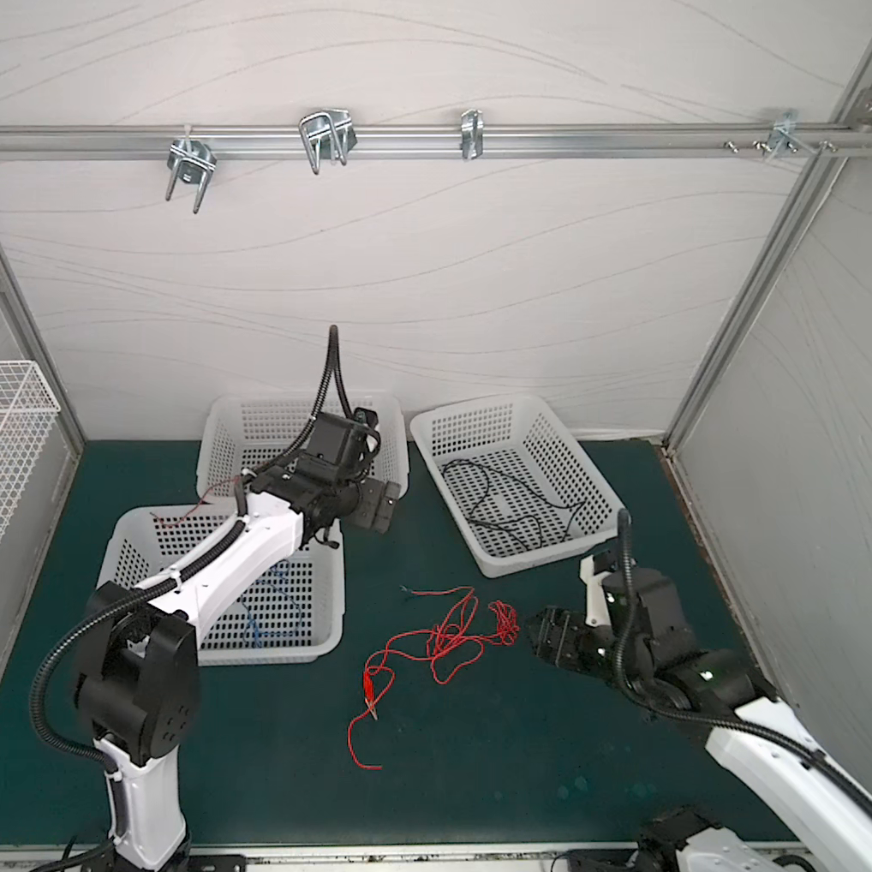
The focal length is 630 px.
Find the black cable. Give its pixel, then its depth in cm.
(506, 501), 114.3 cm
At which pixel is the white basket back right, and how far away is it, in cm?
(510, 486), 117.1 cm
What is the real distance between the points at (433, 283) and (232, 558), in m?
0.635
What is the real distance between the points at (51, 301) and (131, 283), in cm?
14.4
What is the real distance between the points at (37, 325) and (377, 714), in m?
0.848
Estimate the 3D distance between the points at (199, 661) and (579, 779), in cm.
59.6
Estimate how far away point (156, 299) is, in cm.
103.3
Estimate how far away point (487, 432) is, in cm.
121.1
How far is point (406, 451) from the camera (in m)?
1.094
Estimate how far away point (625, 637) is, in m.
0.611
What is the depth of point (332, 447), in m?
0.698
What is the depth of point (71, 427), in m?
1.215
